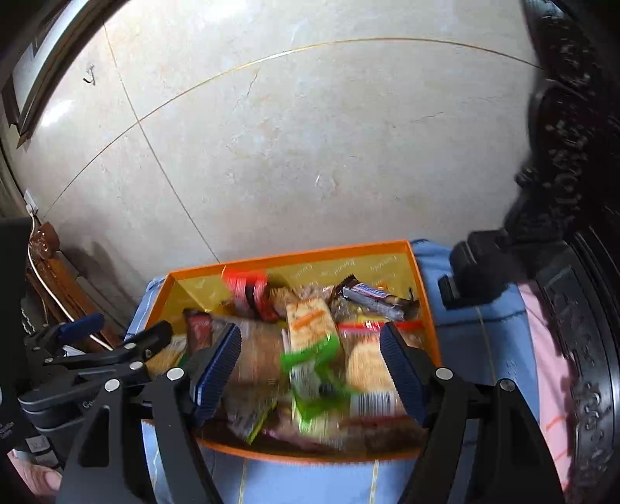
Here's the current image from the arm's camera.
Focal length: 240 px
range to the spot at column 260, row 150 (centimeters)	26.3
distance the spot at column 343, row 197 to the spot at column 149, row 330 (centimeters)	26.9
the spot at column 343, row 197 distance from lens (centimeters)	30.4
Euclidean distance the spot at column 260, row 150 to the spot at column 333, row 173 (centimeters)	9.4
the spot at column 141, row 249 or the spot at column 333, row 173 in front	spot at column 333, row 173
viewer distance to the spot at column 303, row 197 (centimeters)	31.0
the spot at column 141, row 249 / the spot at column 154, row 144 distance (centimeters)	26.7
